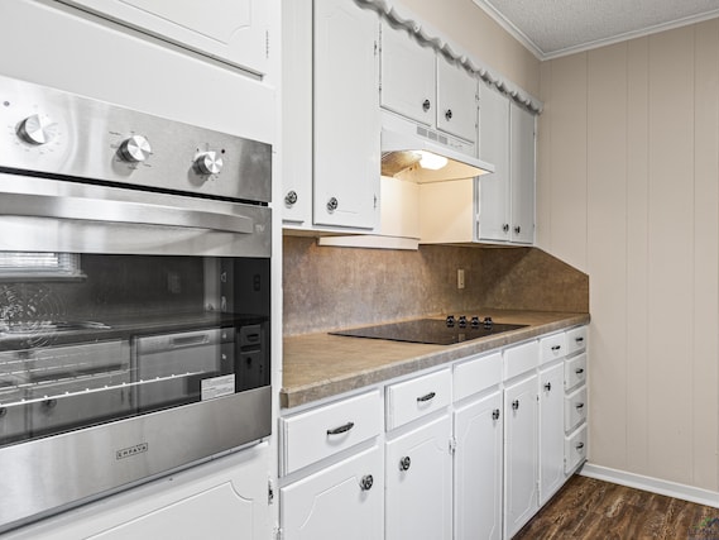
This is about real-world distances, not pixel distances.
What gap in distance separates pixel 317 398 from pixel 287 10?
3.88 ft

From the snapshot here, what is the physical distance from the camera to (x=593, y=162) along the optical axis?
335 centimetres

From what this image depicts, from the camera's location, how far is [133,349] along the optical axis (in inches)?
39.3

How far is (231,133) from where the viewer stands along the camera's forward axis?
3.80ft

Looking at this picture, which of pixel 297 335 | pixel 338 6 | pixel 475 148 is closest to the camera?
pixel 338 6

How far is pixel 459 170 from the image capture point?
2538 mm

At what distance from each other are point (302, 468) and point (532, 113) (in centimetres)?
283

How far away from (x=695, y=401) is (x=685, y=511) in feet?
1.88

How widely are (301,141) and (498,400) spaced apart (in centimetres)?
134

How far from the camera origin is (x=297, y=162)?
5.73ft

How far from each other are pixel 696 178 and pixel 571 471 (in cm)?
175

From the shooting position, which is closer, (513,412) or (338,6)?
(338,6)

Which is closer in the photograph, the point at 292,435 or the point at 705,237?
the point at 292,435

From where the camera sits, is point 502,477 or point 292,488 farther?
point 502,477

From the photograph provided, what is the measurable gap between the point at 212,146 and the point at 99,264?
330 millimetres

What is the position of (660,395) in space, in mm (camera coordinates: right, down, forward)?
(1693, 705, 3147)

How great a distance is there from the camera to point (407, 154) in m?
2.20

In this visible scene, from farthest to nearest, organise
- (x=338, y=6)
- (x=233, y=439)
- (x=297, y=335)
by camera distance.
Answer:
(x=297, y=335) > (x=338, y=6) > (x=233, y=439)

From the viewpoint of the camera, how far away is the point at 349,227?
1963mm

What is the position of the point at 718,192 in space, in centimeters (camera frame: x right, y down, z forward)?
(191, -41, 298)

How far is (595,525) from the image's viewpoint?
2.69 metres

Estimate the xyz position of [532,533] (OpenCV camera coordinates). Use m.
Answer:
(0.81, 1.23, 2.60)

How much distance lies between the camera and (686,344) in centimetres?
307
